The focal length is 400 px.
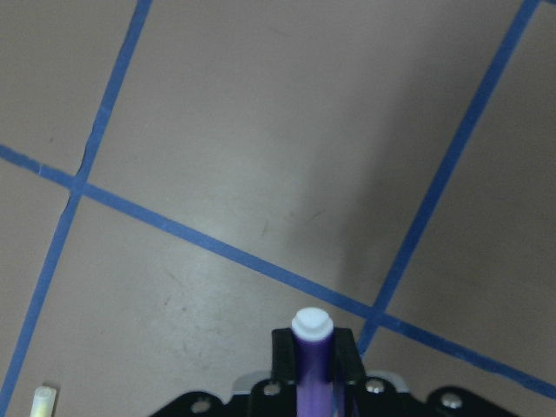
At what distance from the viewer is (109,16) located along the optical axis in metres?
0.286

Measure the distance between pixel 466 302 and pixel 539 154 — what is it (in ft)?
0.375

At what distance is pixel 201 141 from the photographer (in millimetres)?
292

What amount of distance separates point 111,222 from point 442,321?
256 millimetres

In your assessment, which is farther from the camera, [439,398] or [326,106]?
[326,106]

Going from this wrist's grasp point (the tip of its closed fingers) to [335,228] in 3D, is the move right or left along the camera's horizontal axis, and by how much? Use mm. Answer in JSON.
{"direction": "right", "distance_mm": 28}

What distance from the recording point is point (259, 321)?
0.305m

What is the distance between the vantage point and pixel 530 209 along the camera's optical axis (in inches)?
10.99

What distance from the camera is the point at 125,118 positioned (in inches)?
11.58

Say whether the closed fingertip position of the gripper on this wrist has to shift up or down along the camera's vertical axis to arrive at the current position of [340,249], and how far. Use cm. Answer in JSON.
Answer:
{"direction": "up", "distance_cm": 2.9}

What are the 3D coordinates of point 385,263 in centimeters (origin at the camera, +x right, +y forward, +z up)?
(7.6, 29.2, -3.9)

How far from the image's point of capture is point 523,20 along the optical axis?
0.868 ft

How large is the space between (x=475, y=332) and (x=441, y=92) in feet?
0.568

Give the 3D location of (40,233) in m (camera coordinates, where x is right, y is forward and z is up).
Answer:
(-0.185, 0.310, -0.018)

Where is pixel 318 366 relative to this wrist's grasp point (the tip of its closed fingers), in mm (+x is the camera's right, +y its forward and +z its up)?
(0, -26, 5)

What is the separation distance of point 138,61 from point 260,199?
0.132m

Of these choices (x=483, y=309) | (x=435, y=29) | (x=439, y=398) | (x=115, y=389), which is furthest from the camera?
(x=115, y=389)

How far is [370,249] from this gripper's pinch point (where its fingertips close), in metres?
0.144

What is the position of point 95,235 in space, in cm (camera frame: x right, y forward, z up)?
(-14.1, 30.7, -2.0)

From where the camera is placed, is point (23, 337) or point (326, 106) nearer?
point (326, 106)

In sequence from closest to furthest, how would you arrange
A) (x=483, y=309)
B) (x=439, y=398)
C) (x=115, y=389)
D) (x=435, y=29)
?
(x=439, y=398)
(x=435, y=29)
(x=483, y=309)
(x=115, y=389)

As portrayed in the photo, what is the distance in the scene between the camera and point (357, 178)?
0.939ft

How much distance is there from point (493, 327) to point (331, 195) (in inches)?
5.97

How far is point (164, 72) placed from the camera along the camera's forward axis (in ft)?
0.944

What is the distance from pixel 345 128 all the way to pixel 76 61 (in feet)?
0.655

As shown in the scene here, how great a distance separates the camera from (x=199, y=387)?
1.033ft
